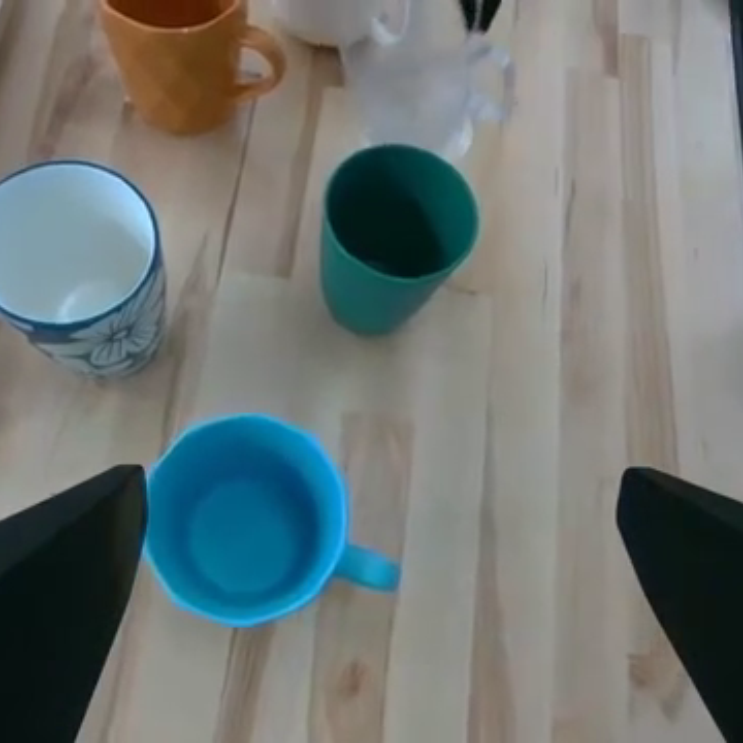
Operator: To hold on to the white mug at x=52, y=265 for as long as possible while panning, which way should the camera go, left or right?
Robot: Left.
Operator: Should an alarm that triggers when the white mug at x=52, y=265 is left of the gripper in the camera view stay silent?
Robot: No.
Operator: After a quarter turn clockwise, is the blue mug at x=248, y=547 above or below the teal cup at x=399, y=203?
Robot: Above.
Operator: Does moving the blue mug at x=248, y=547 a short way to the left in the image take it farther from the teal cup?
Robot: Yes.
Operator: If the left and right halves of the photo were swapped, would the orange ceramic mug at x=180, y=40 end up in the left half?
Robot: No.
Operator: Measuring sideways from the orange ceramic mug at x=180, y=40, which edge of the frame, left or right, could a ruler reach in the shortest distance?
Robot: Left.
